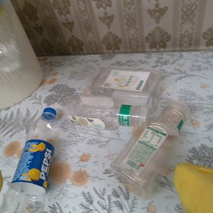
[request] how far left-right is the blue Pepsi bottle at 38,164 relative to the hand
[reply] Left 77 mm
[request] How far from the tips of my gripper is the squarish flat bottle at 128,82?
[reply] Roughly 288 mm
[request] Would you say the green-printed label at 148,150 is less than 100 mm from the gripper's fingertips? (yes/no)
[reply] No
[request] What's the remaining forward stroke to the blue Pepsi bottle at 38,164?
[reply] Roughly 145 mm
